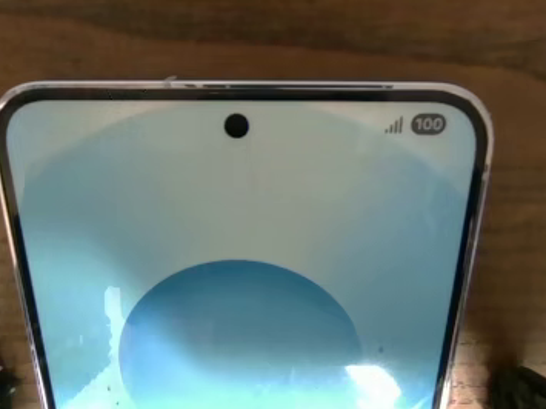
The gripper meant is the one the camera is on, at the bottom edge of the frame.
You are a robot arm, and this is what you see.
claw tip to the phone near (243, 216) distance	0.037 meters
